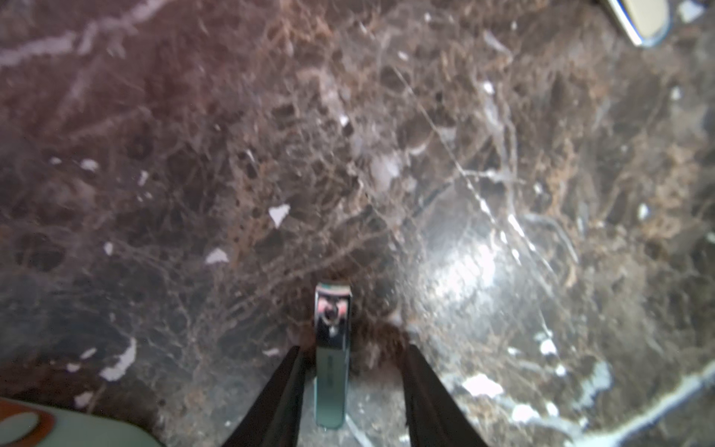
distance the green clipper at (331,356) to the marble table at (193,155) = 8.3 cm
the marble table at (193,155) camera depth = 8.9 cm
depth reading for the green clipper at (331,356) = 8.8 cm
depth to the spot at pixel (202,417) = 10.1 cm
the spot at pixel (607,387) depth from viewpoint = 9.7 cm
lens-to-spot at pixel (518,237) distance = 9.1 cm
straight-line distance the spot at pixel (202,417) to the spot at pixel (518,237) = 13.9 cm
the spot at pixel (607,387) ↔ the spot at pixel (458,135) distance = 10.8 cm
